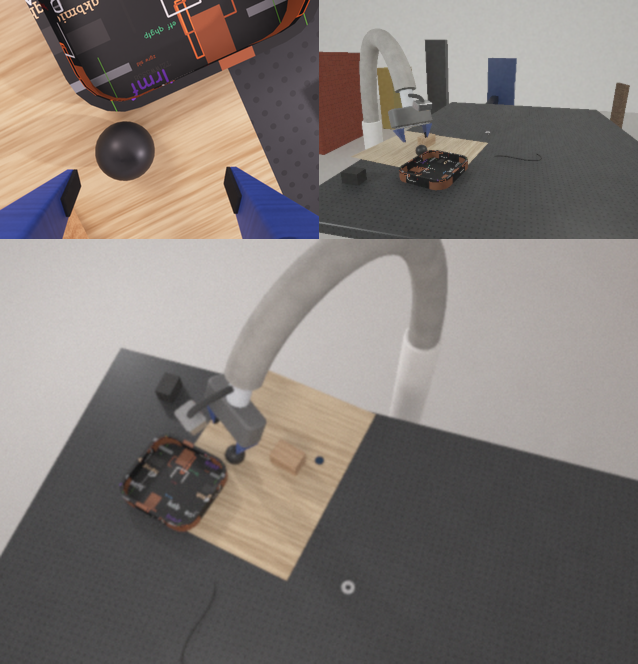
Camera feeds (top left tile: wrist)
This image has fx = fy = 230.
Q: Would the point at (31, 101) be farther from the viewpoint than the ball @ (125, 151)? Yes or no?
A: yes
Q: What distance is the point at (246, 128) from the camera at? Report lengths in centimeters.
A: 19.1 cm
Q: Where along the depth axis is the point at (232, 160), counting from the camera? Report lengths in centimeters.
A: 19.5 cm
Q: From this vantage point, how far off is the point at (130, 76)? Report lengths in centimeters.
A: 17.7 cm
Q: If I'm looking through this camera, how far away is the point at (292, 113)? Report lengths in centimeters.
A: 19.1 cm
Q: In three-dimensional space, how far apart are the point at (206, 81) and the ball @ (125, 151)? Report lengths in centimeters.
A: 8.6 cm
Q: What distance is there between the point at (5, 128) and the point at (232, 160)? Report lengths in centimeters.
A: 18.6 cm
